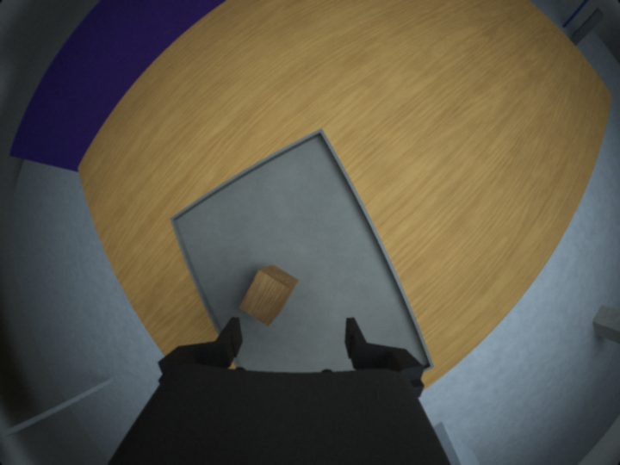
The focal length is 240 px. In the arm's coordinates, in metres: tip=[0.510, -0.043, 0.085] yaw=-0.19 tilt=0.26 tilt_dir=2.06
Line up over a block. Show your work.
Block: at (268, 294)
Going straight down, the gripper lands at: (316, 291)
Gap right in the image ≈ -0.041 m
Gap up in the image ≈ 0.005 m
Image right, in the arm's axes = (cos(yaw), sin(yaw)) = (cos(-0.19), sin(-0.19)) = (0.982, -0.189)
Image up, in the arm's axes = (-sin(yaw), cos(yaw)) = (0.189, 0.982)
Move = gap right × image right + gap up × image up = -0.041 × (0.982, -0.189) + 0.005 × (0.189, 0.982) = (-0.039, 0.013) m
Target = tip + move = (0.510, -0.043) + (-0.039, 0.013) = (0.471, -0.030) m
Distance to move = √((-0.039)² + 0.013²) = 0.041 m
Lined up already (within 0.02 m)? 0.041 ≥ 0.02, so no
